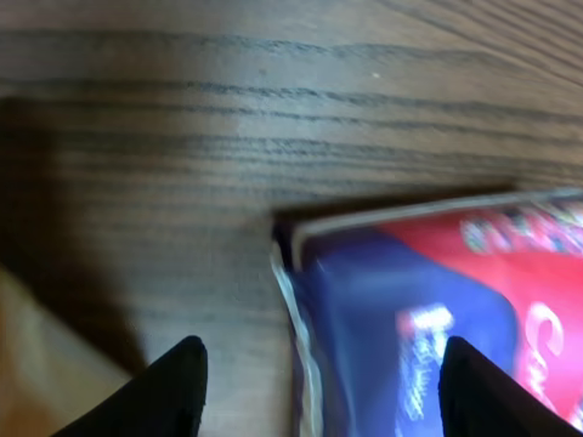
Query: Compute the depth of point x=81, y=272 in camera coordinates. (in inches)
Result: 5.6 in.
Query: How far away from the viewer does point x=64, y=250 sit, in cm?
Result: 13.9 cm.
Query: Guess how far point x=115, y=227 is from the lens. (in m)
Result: 0.140 m.
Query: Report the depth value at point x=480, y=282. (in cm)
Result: 11.2 cm.
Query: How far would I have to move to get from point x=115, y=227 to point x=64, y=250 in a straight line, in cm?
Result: 1.8 cm.
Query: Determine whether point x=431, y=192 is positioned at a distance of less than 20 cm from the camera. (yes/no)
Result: Yes.
